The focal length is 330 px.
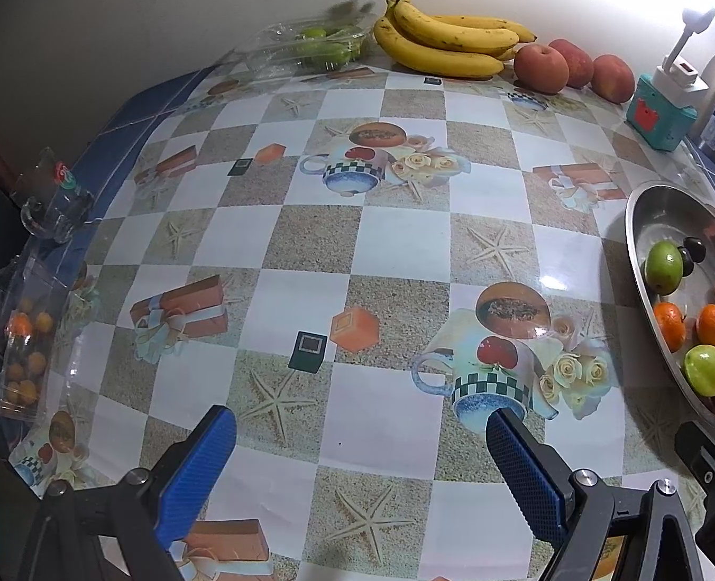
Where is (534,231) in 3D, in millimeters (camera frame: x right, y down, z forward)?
(137, -48, 223)

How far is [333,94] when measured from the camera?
33.1 centimetres

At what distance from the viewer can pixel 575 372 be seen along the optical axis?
0.172 metres

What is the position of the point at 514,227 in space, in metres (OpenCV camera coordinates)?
(0.120, -0.050, 0.226)

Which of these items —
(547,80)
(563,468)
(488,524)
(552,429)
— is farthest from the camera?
(547,80)

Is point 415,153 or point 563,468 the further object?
point 415,153

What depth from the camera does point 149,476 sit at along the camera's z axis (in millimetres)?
62

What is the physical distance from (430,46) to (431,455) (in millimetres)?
438

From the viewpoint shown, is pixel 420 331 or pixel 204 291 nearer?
pixel 420 331

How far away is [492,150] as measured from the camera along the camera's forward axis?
10.48 inches

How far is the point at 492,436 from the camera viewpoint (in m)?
0.101

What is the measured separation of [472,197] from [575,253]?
0.094 metres

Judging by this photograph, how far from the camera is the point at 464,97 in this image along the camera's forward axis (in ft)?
1.009

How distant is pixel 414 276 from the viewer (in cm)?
21.6

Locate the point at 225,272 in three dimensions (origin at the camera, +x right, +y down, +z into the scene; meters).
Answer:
(-0.102, -0.015, 0.236)

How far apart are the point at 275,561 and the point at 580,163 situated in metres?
0.416

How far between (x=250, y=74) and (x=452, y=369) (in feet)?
1.638

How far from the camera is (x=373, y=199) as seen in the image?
252 millimetres

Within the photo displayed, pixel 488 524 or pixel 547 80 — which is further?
pixel 547 80

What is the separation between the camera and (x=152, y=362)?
0.682ft

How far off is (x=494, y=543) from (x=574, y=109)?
458mm

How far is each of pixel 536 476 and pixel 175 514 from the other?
0.096m

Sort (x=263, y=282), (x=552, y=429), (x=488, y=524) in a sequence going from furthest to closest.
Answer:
1. (x=263, y=282)
2. (x=552, y=429)
3. (x=488, y=524)
